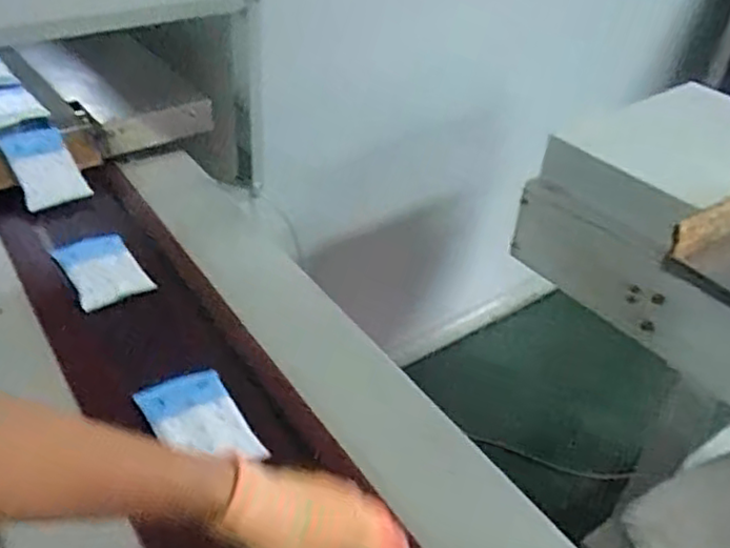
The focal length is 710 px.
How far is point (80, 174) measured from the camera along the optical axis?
0.991 metres

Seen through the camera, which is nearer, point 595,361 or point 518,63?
point 518,63

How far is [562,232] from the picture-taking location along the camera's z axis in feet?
3.868

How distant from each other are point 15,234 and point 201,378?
37.2cm

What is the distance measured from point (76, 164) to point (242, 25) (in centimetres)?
31.9

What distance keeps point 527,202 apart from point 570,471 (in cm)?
75.7

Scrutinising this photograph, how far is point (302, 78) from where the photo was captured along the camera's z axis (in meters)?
1.759

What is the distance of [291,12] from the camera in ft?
5.435

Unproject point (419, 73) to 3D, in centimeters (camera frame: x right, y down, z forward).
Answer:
(12.4, -46.1, 165.0)

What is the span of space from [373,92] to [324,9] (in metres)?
0.229

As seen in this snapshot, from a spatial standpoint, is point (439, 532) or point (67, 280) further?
point (67, 280)

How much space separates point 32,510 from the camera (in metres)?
0.416

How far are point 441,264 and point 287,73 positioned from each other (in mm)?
670

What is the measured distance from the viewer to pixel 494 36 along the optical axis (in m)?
1.545

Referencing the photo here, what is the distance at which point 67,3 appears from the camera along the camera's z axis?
33.97 inches

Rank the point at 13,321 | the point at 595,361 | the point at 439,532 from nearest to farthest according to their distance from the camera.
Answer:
the point at 439,532 < the point at 13,321 < the point at 595,361

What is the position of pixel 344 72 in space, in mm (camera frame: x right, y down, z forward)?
(-50, -487, 1724)

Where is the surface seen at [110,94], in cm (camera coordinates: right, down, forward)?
(-41.5, -29.4, 115.1)

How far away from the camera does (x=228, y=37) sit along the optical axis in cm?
108.8

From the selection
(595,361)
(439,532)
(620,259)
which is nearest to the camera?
(439,532)

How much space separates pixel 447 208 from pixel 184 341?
1.257 metres

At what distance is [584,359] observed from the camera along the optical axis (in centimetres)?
187.0

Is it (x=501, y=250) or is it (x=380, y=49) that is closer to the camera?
(x=380, y=49)
